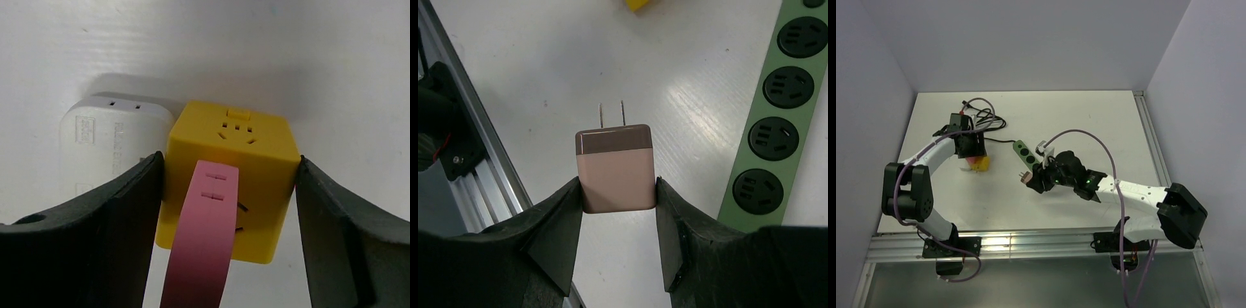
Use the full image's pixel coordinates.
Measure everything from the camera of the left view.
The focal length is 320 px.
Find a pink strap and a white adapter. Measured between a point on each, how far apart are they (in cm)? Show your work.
Pink strap: pixel (201, 246), depth ~ 8.8 cm
White adapter: pixel (107, 144), depth ~ 16.2 cm
Offset across the image ~ 6.3 cm
Depth offset = 16.2 - 8.8 = 7.4 cm
Distance = sqrt(offset across the image**2 + depth offset**2) = sqrt(6.3**2 + 7.4**2) = 9.7 cm
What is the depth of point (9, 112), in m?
0.17
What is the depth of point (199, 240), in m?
0.09
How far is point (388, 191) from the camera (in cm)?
24.0
